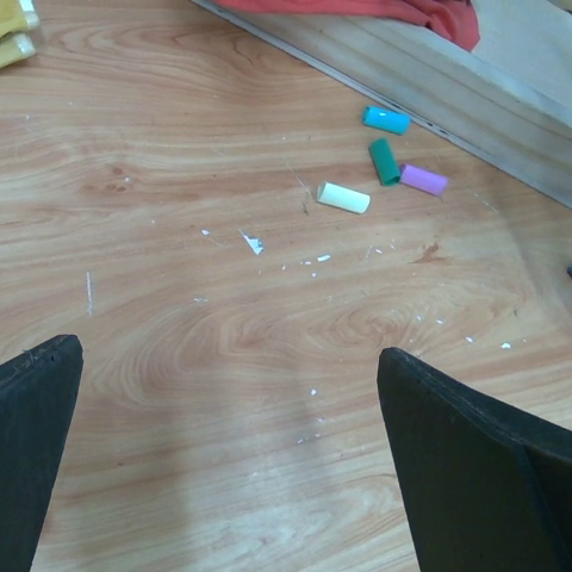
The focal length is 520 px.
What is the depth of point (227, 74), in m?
0.328
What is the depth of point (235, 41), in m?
0.341
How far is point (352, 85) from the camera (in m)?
0.352
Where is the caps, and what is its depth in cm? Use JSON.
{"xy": [384, 161], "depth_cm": 32.7}
